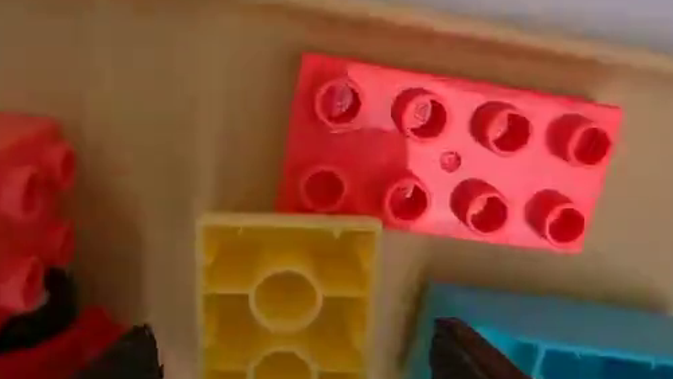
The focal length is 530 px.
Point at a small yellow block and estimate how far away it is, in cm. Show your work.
Position in the image: (285, 335)
Opposite edges: (200, 331), (368, 333)
Size in the image = sqrt((368 - 200)^2 + (333 - 331)^2) = 168 px
Physical size ≈ 3.1 cm
Distance = focal length * physical size / size in the image = 530 * 3.1 / 168 = 9.8 cm
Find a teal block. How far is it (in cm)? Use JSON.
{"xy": [566, 362], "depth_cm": 10.3}
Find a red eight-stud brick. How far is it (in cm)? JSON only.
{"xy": [447, 149], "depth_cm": 10.3}
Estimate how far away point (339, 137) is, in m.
0.101
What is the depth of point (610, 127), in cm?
10.3
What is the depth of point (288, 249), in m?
0.096
